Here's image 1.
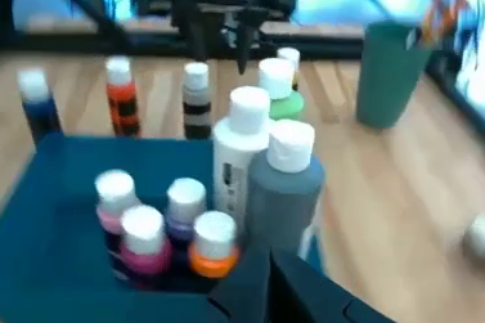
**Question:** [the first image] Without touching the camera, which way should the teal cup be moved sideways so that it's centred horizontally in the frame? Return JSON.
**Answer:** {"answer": "left"}

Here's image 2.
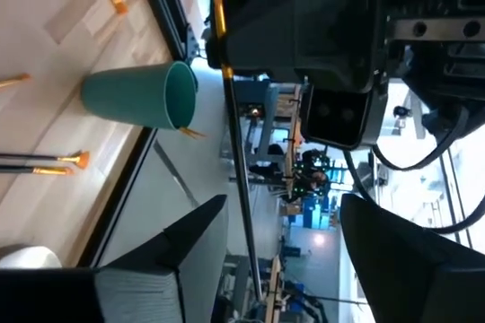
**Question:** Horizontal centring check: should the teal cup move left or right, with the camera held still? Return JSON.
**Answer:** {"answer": "right"}

